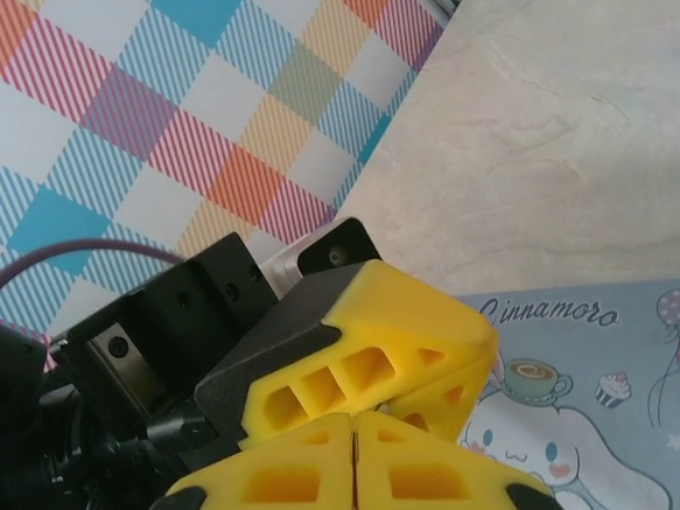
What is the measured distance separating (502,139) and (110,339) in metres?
0.423

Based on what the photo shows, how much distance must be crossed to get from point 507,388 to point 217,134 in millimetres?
542

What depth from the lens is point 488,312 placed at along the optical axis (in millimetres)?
268

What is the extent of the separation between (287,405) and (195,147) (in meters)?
0.586

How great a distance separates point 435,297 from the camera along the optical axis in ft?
0.386

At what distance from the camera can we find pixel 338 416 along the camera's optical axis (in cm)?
8.6

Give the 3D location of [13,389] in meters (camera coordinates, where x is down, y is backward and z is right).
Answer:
(0.045, -0.153, -0.110)

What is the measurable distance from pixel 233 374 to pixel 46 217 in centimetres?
58.9

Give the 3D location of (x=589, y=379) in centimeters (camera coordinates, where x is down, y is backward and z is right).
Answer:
(5.7, -20.4, 11.3)

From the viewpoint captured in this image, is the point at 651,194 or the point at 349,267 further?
the point at 651,194

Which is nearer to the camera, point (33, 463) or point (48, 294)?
point (33, 463)

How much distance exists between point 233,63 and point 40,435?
57.8 centimetres

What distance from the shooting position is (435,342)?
0.102m

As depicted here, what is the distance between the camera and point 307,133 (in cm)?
70.3

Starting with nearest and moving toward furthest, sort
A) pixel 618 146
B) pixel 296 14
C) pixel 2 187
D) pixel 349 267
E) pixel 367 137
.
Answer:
pixel 349 267
pixel 618 146
pixel 2 187
pixel 296 14
pixel 367 137

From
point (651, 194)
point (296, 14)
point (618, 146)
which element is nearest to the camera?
point (651, 194)

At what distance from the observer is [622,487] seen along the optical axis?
176 millimetres

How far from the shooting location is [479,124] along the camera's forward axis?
49.9 cm

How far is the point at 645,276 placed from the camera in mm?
282

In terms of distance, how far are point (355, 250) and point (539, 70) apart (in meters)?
0.370

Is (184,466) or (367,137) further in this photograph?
(367,137)

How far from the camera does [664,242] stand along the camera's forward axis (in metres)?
0.283

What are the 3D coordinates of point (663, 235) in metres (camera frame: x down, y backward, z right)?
(-0.013, -0.285, 0.205)
